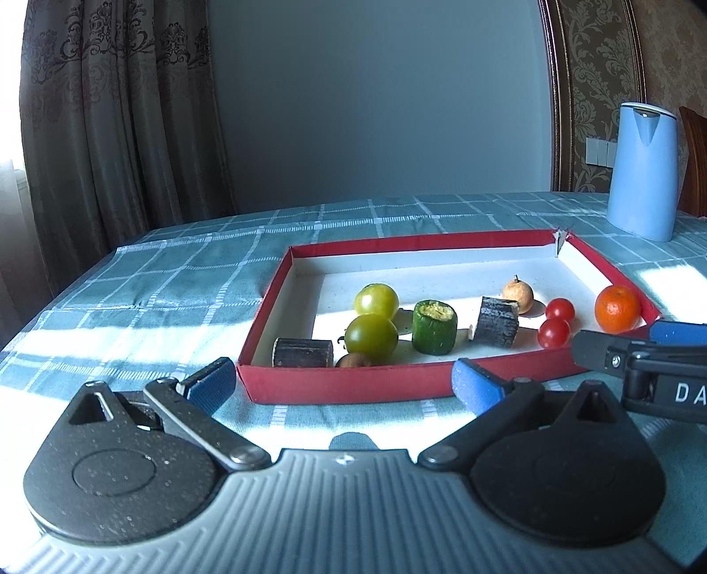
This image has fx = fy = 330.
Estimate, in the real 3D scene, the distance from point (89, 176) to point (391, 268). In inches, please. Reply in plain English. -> Measured point to point, point (89, 176) and point (391, 268) are 32.1 inches apart.
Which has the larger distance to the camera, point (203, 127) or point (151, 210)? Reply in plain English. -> As for point (203, 127) and point (151, 210), the farther away is point (203, 127).
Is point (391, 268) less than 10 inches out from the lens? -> No.
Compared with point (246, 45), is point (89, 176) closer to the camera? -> Yes.
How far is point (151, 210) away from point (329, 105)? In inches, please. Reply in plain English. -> Going straight from point (151, 210) to point (329, 105) covers 27.3 inches.
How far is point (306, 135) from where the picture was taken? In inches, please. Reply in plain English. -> The depth of point (306, 135) is 43.8 inches.
